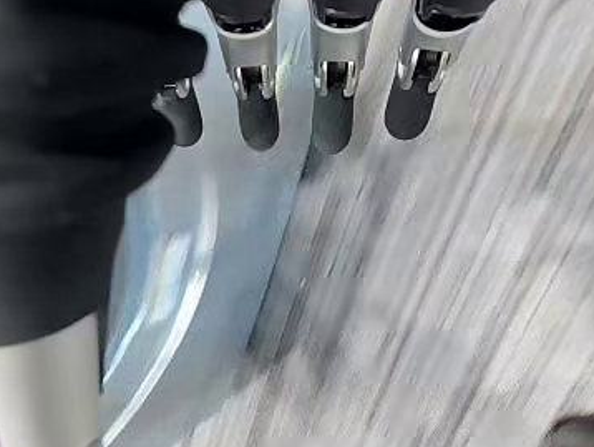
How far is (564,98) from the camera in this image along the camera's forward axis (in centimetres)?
53.5

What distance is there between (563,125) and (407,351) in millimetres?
299

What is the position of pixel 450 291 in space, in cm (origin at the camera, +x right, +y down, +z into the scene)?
(17.7, 7.9, 60.4)

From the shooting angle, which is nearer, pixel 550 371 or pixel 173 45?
pixel 173 45

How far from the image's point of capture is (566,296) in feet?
1.814

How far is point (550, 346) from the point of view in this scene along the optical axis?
56.5 centimetres

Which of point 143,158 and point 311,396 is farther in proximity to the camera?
point 311,396

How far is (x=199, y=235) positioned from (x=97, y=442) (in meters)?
0.359

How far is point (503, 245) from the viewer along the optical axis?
57.4 cm

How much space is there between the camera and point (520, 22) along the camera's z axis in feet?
1.787

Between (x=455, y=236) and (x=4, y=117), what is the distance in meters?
0.585

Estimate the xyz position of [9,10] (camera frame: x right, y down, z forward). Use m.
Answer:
(-0.023, -0.017, 0.044)

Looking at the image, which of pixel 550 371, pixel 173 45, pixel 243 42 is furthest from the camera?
pixel 550 371

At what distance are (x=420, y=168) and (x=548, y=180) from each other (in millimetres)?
130

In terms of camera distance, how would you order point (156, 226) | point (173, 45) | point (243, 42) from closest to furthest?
point (173, 45) < point (243, 42) < point (156, 226)

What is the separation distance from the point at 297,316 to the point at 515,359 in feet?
0.896

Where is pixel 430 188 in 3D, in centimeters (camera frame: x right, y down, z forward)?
(15.0, -3.8, 60.1)

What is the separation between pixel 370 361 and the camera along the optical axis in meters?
0.659

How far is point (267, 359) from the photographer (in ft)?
2.419

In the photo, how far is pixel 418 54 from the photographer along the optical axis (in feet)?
0.450

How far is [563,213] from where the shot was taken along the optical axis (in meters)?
0.547

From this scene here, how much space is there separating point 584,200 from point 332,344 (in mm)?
334
